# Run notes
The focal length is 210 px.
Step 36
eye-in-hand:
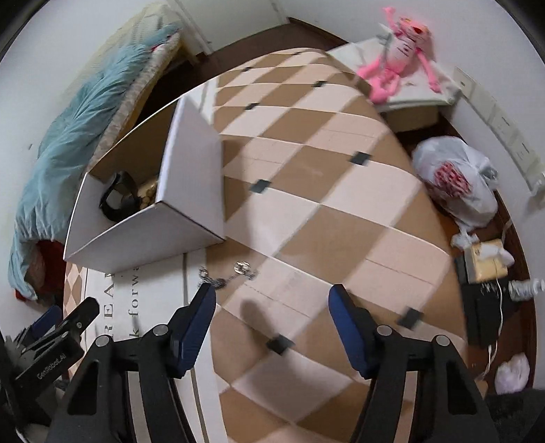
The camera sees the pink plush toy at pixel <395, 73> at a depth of 50.1 centimetres.
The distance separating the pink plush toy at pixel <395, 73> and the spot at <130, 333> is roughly 89.9 centimetres.
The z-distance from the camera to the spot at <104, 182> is 22.3 centimetres.
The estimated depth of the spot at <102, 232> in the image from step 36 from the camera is 20.8 centimetres.
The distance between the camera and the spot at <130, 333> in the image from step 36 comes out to 16.6 centimetres.
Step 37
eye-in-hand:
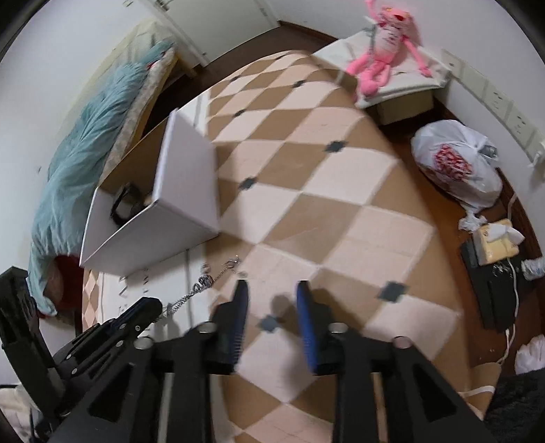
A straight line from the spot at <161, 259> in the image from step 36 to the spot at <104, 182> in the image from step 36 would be 15.8 centimetres long.
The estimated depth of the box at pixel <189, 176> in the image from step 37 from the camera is 17.0 centimetres.
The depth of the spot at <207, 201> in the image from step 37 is 18.5 centimetres.
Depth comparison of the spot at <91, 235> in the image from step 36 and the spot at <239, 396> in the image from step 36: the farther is the spot at <91, 235> in the image from step 36.
